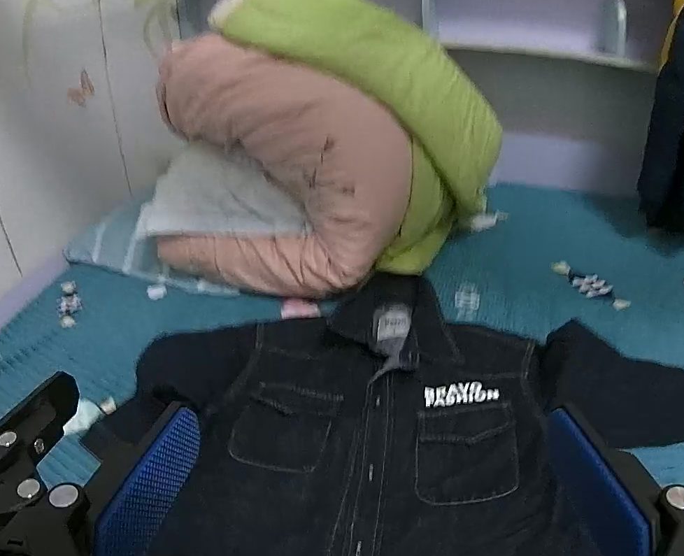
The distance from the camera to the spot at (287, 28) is 66.5cm.
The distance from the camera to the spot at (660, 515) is 5.6cm.
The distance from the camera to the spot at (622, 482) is 6.7cm.
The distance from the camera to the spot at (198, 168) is 76.2cm.
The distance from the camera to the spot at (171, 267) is 83.5cm.
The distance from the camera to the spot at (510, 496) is 39.5cm.
